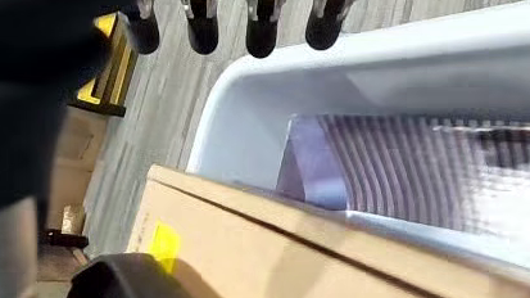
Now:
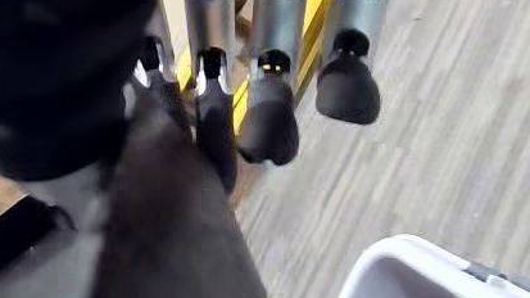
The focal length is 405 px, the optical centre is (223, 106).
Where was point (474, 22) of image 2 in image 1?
out of view
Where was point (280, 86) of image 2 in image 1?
moved
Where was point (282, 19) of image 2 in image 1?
moved
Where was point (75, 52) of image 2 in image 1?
on the gripper
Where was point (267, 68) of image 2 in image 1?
moved
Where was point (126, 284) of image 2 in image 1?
on the gripper
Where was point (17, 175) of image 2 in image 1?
on the gripper
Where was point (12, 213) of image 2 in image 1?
on the gripper
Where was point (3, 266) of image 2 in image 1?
on the gripper
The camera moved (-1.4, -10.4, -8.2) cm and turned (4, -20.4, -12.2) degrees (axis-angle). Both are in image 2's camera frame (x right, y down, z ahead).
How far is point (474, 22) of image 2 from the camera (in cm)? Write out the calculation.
Match in image 1: out of view, so can't triangulate
Depth by eye ≈ 100.4 cm
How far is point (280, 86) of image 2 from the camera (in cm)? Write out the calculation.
Match in image 1: it moved, so can't triangulate
Depth by eye ≈ 11.8 cm
